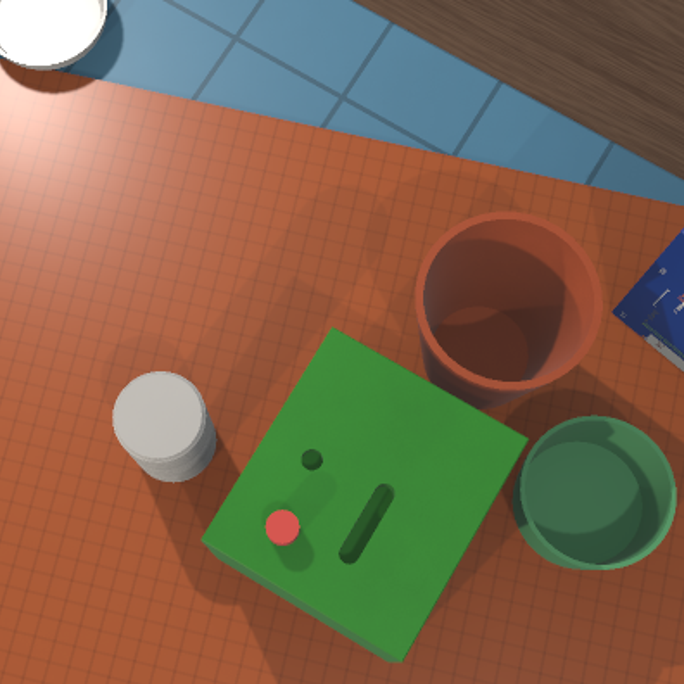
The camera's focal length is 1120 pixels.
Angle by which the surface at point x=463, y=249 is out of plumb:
8 degrees
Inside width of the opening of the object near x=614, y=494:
5.6 centimeters
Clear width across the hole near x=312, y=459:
0.8 centimeters
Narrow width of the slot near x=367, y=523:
0.7 centimeters
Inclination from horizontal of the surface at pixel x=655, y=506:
85 degrees
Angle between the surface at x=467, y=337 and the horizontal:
0 degrees
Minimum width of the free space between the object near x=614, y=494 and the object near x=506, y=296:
1.7 centimeters
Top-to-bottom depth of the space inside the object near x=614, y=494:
3.1 centimeters
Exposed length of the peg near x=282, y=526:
0.7 centimeters
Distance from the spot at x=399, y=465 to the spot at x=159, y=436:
9.2 centimeters
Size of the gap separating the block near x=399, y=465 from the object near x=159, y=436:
2.4 centimeters
